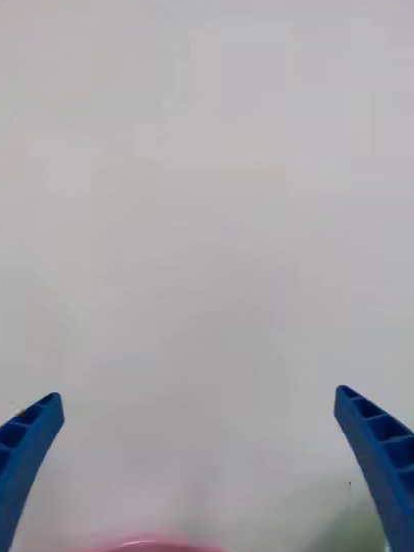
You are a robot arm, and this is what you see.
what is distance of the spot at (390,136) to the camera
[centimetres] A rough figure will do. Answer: Approximately 26 cm
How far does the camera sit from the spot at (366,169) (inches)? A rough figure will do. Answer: Approximately 10 in
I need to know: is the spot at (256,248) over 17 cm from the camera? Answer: Yes
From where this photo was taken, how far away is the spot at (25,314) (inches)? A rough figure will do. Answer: Approximately 8 in
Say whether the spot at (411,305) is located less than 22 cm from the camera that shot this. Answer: No
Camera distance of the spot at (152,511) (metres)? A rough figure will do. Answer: Approximately 0.26 m
